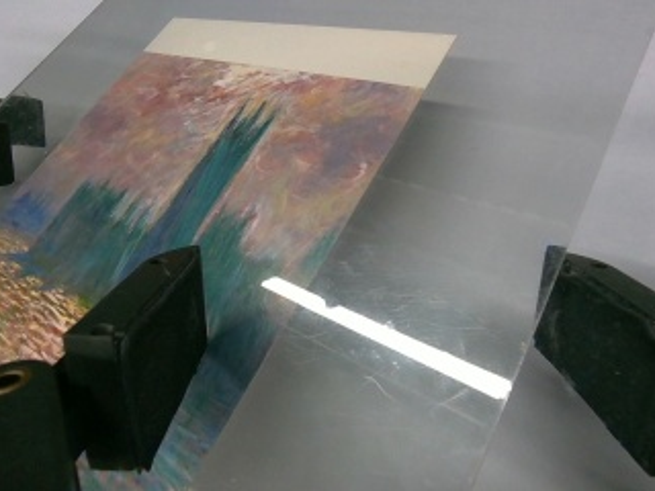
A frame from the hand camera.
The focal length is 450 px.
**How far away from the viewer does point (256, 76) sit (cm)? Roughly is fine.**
15 centimetres.

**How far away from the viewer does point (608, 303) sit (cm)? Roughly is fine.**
7 centimetres.

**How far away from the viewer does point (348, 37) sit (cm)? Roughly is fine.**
14 centimetres.

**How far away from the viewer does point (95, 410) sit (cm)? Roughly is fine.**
6 centimetres.

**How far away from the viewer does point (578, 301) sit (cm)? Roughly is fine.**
8 centimetres.

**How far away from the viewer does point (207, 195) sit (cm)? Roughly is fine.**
11 centimetres.

